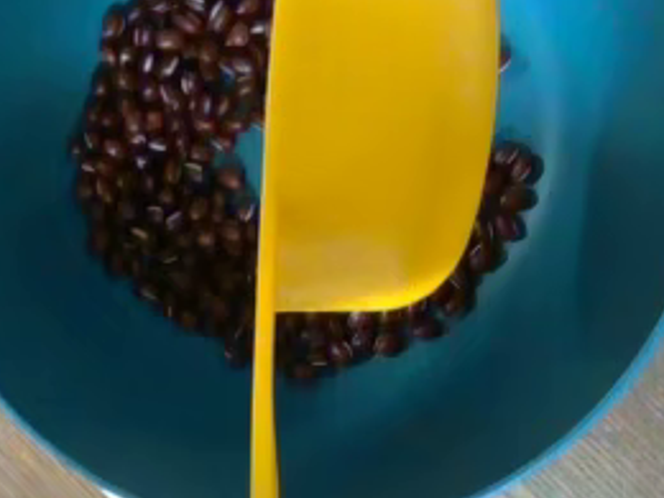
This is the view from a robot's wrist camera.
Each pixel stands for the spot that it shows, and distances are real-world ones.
### Calculate the distance from point (547, 116) to point (243, 3).
8.3 centimeters

### Compute the depth of point (16, 315) in camera coordinates.
19.5 centimeters

### Camera-to-point (83, 19) range?
21.5 centimeters

### Find the distance between point (611, 223) and point (146, 379).
11.9 centimeters

### Camera distance of point (547, 116)?
21.1 centimeters

